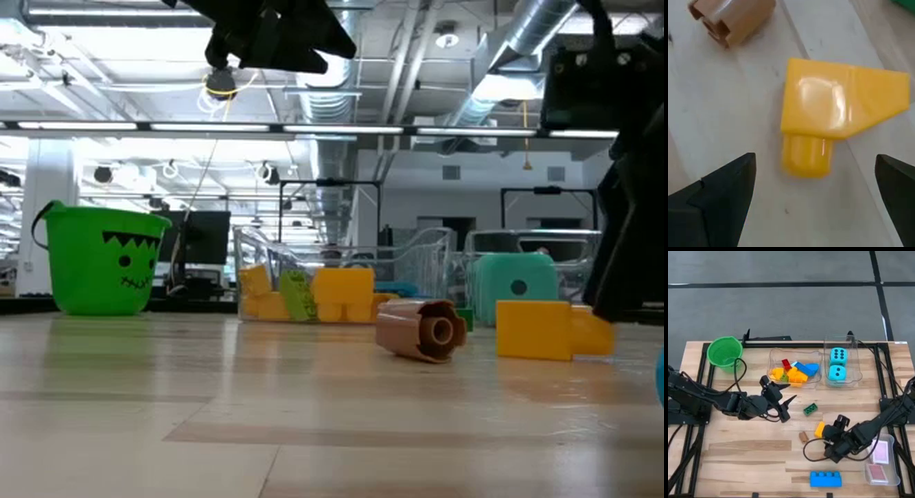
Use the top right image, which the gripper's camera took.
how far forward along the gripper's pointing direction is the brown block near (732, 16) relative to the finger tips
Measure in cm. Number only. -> 3.6
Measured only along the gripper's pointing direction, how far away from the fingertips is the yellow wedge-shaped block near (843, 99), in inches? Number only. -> 0.4
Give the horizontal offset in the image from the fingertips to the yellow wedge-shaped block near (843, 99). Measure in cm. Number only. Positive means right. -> 1.3
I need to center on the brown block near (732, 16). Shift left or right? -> left
